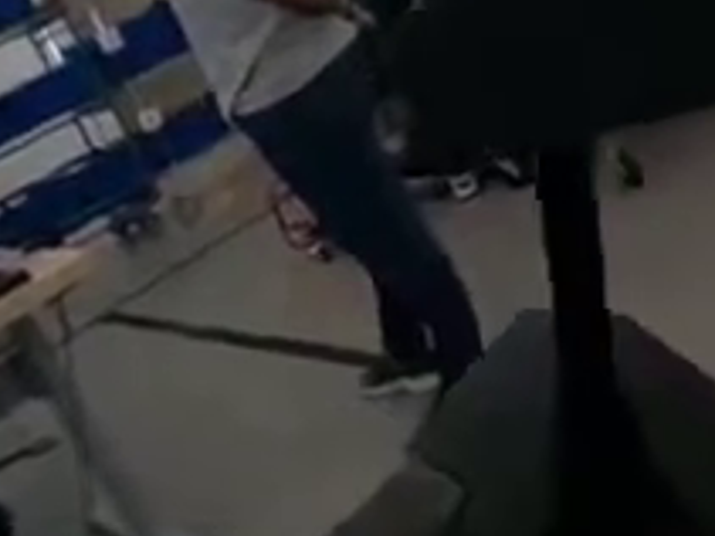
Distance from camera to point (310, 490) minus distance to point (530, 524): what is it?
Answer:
2.53 m.
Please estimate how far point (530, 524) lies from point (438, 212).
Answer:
3.95 m.
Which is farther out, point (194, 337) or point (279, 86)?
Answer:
Point (194, 337).
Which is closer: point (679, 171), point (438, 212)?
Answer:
Point (679, 171).
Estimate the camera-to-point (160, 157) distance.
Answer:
5.44 m.
